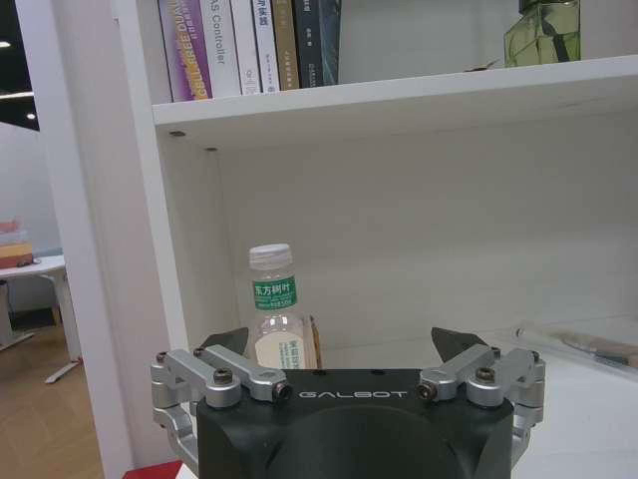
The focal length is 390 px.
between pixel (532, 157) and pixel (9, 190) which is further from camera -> pixel (9, 190)
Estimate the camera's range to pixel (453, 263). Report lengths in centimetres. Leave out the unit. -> 62.9
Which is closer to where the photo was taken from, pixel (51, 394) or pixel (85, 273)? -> pixel (85, 273)
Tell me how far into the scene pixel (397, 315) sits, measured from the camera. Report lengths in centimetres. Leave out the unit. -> 63.7
